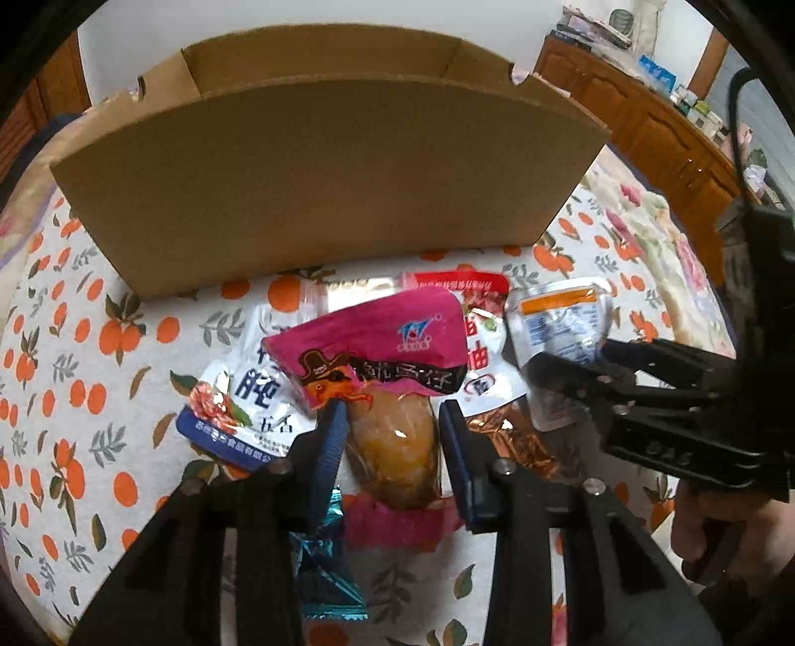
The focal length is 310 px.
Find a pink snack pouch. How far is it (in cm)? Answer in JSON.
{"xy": [404, 342], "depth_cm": 10.3}
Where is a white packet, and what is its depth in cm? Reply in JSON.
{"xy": [564, 317], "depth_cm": 16.2}
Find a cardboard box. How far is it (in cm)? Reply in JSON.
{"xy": [272, 149], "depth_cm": 10.2}
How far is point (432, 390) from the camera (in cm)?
11.4
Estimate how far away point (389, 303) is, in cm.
9.8
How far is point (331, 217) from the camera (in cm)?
15.3
